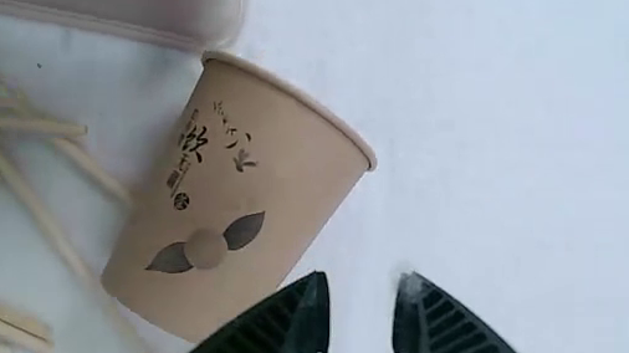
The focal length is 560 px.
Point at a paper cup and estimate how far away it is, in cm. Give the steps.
Position in the image: (260, 164)
Edge pixels: (163, 327), (300, 92)
Size in the image = sqrt((300 - 163)^2 + (327 - 92)^2) = 272 px
Physical size: about 8.8 cm
Distance = focal length * physical size / size in the image = 560 * 8.8 / 272 = 18.1 cm
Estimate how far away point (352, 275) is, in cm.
24.9
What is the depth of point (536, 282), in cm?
26.4
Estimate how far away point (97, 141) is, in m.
0.233
